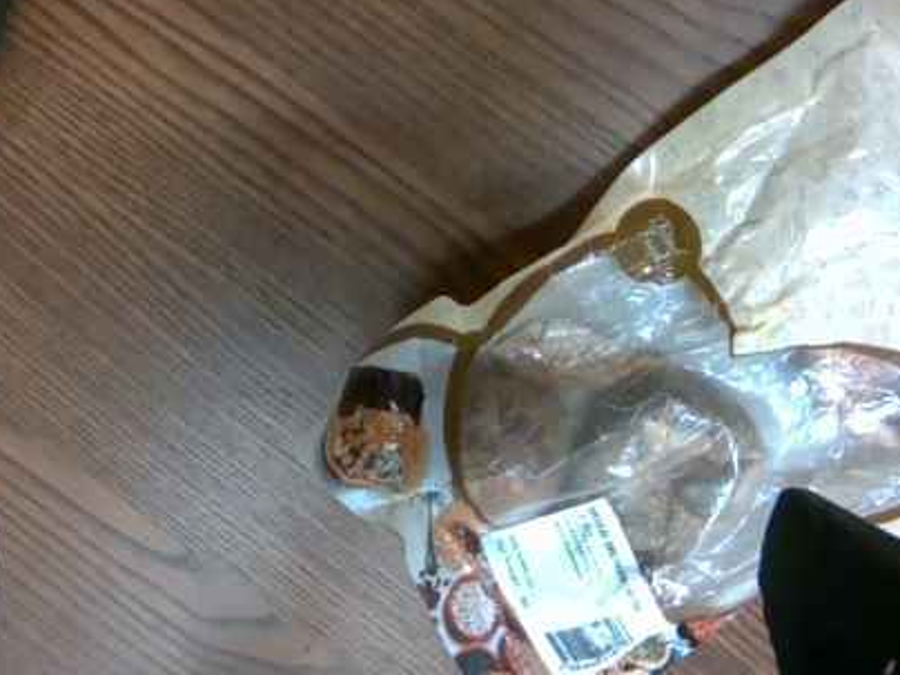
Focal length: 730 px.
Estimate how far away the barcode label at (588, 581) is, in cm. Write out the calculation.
Physical span ~ 3.9 cm
Edge pixels: (517, 617), (633, 560)
Span in the image = sqrt((633 - 517)**2 + (617 - 560)**2) = 129 px
Distance from the camera = focal length * physical span / span in the image = 730 * 3.9 / 129 = 22.1 cm
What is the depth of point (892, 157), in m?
0.177
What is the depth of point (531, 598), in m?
0.216
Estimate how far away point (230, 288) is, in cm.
24.5
